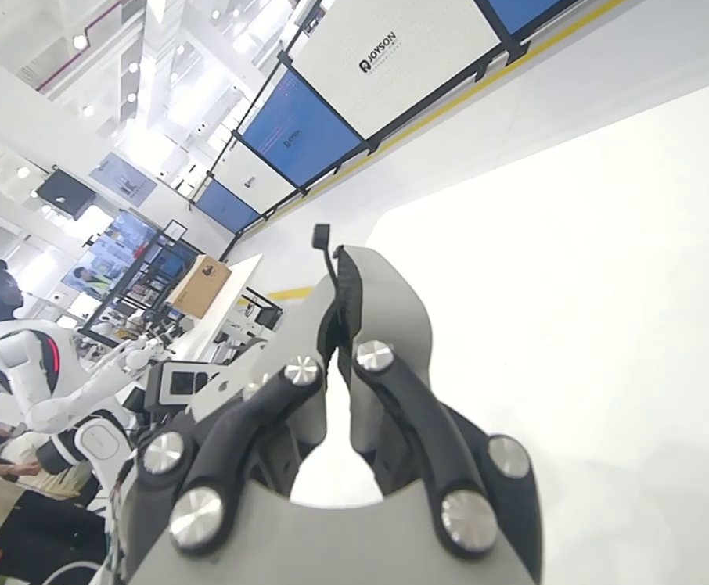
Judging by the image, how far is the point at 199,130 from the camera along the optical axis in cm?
513.6

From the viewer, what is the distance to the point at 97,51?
4.002 meters

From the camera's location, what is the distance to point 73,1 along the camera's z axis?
3.463 m

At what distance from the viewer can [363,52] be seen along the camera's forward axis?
7.595 feet

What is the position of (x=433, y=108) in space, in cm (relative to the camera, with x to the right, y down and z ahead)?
(61.6, -145.1, 260.7)

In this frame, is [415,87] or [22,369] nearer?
[22,369]

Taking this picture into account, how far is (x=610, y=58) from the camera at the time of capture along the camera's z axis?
1.440m

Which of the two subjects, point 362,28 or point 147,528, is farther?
point 362,28

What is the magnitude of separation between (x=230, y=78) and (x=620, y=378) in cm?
590.7

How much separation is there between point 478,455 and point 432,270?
44.6cm

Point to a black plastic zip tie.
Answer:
[322, 245]

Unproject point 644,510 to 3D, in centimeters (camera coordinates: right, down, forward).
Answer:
(17.9, 13.3, 21.9)

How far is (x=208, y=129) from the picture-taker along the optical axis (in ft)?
16.925

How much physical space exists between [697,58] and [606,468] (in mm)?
1648

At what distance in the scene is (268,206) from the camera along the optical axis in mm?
4573

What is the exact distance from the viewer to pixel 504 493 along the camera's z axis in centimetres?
6.6

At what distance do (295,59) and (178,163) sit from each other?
11.318 ft
